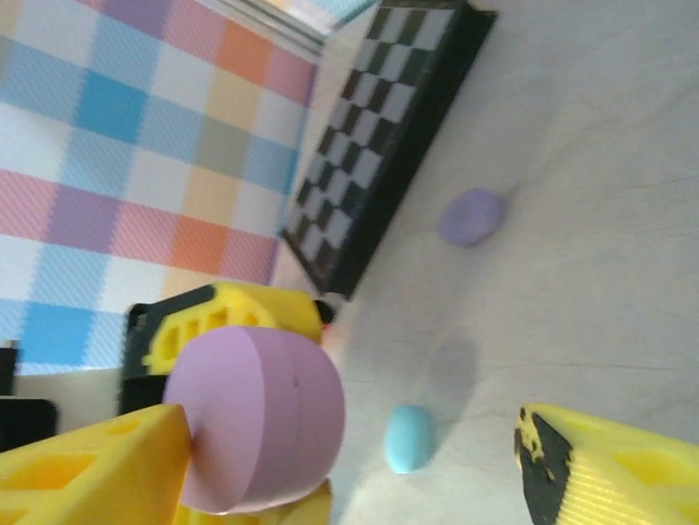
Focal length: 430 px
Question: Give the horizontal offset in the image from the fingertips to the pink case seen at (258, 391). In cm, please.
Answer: Left by 1.9 centimetres.

